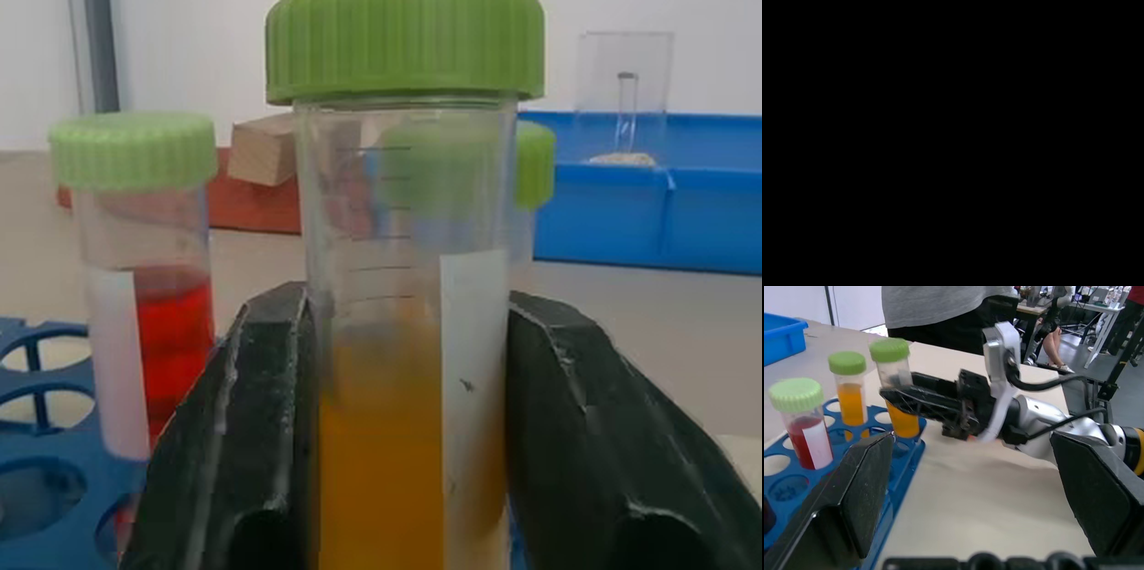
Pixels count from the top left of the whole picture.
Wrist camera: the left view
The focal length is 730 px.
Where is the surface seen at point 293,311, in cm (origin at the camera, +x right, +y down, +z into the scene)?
(-1.0, 0.3, 8.4)

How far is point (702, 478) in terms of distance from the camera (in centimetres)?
6.4

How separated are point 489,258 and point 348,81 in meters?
0.025

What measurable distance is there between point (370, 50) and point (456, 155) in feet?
0.047

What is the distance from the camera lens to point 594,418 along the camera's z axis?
66 mm

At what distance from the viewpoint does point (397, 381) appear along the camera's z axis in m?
0.081

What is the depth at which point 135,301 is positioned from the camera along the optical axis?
152 millimetres

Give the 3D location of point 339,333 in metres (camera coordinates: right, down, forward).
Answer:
(-0.005, 0.005, 0.082)

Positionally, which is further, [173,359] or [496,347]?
[173,359]

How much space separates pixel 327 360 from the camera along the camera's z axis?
0.274ft

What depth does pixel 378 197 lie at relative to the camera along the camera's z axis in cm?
7.8

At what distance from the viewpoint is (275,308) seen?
0.281 ft

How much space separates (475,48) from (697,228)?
1.160 ft

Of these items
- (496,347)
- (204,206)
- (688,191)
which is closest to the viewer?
(496,347)

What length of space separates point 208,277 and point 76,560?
0.062 metres

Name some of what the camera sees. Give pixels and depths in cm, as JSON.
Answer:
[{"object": "green cap", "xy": [407, 45], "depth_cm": 7.1}]

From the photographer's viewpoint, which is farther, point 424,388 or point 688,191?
point 688,191

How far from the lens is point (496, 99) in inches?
3.03
